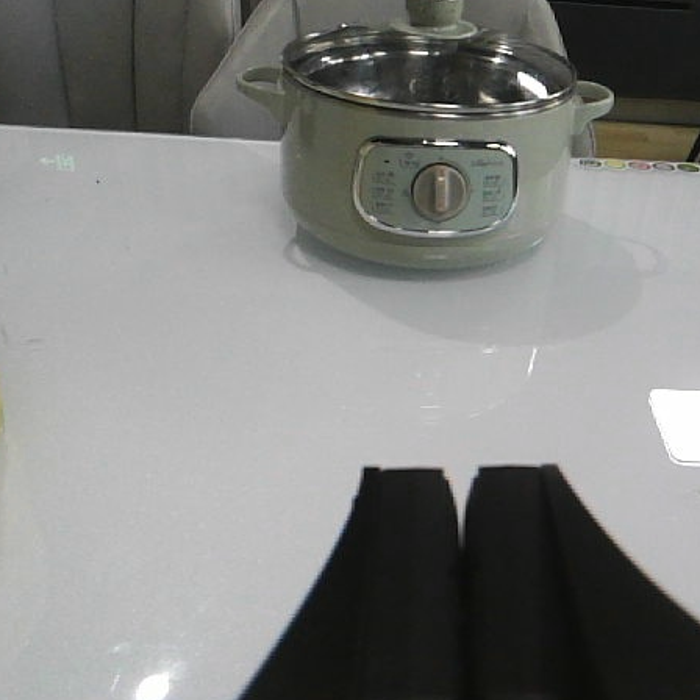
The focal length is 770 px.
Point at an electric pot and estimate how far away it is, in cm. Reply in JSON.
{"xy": [432, 127], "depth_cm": 53.7}
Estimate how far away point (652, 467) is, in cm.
44.3
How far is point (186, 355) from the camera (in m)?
0.508
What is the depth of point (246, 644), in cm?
33.7
